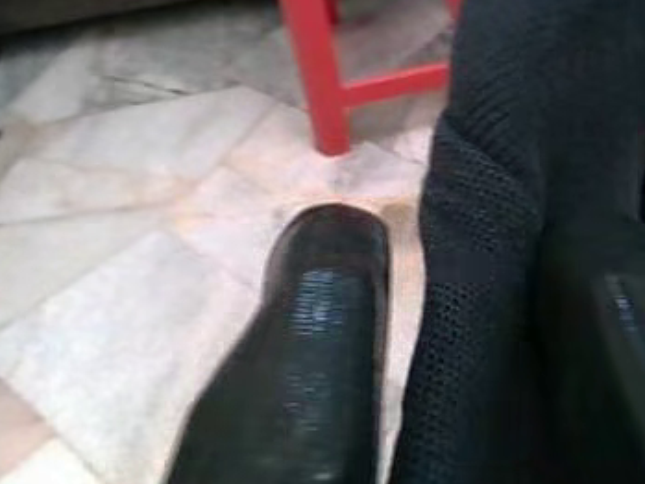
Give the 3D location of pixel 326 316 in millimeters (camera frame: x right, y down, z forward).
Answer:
(0, 7, 70)

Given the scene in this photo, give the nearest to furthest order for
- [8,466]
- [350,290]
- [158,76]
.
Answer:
1. [350,290]
2. [8,466]
3. [158,76]

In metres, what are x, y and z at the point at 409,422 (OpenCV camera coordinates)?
(0.010, 0.019, 0.082)

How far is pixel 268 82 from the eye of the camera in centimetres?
128.9

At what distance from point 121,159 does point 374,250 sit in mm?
1226

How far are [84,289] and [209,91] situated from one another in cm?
40.4

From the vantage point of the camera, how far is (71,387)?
1040 millimetres

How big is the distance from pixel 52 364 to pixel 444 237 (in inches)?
41.81

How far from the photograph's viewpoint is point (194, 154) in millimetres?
1228

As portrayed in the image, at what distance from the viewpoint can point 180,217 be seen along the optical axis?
1.157 metres

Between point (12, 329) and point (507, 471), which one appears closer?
point (507, 471)

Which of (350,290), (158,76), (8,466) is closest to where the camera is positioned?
(350,290)

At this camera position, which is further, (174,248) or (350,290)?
(174,248)

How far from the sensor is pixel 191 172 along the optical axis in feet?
3.953

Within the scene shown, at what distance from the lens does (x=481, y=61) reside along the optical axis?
94mm

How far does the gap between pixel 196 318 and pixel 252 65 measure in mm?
501

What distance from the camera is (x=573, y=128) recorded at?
96mm

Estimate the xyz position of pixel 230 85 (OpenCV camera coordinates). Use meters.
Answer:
(-0.158, -0.272, 1.303)

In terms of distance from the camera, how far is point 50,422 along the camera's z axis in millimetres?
1019

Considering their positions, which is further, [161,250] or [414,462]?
[161,250]

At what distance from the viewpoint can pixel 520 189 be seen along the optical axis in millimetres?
86

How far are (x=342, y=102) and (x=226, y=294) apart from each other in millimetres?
327

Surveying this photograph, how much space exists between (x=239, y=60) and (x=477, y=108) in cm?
129.3
